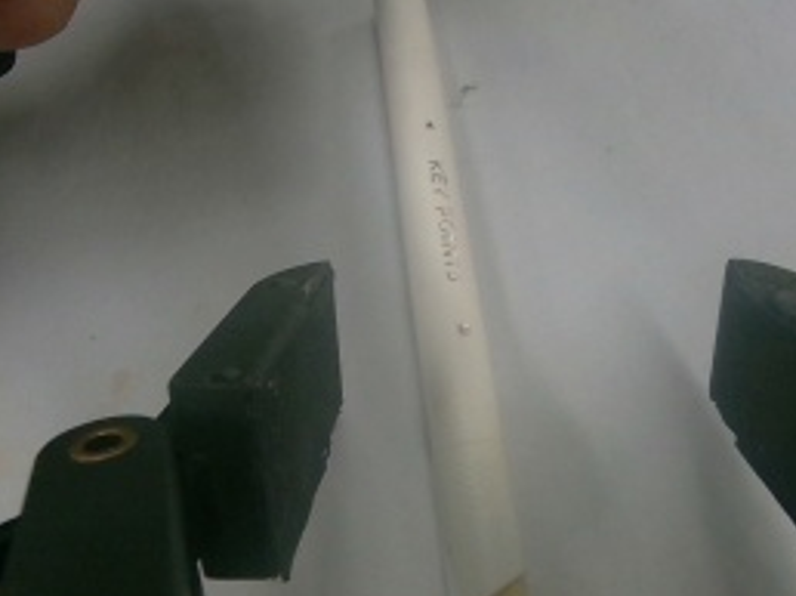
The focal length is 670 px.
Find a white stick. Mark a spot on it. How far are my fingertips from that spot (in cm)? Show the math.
Where the fingertips would meet: pixel (532, 366), depth ≈ 11.2 cm
White stick: pixel (470, 464), depth ≈ 10.7 cm
Ahead = object depth - fingertip depth = 10.7 - 11.2 = -0.5 cm
Right of the fingertips ≈ -1.0 cm
Down from the fingertips ≈ 1.5 cm
Distance = √(ahead² + right² + down²) = √((-0.5)² + (-1.0)² + 1.5²) = 1.9 cm
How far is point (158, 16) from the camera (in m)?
0.185
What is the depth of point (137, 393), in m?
0.133
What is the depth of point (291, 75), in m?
0.166
